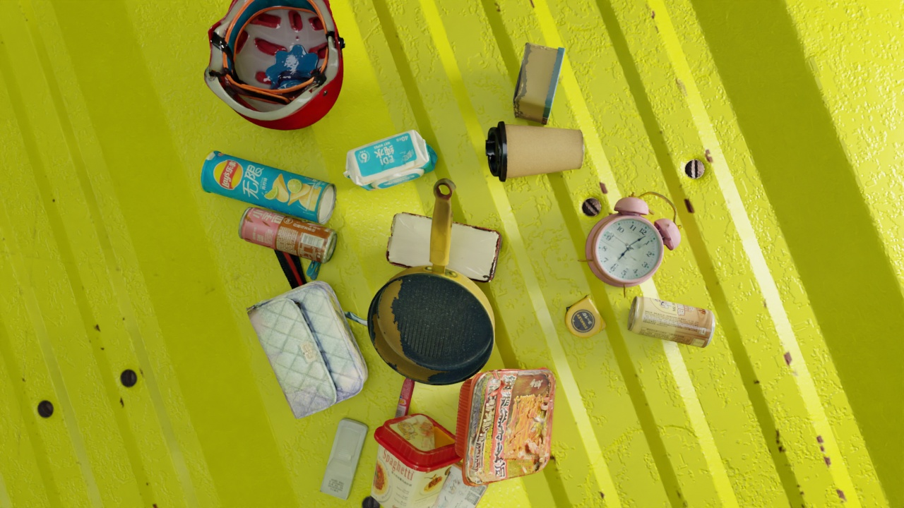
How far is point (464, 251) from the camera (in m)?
0.959
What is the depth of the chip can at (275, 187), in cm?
105.1
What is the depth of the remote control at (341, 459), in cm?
105.5
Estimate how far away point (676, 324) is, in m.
0.947
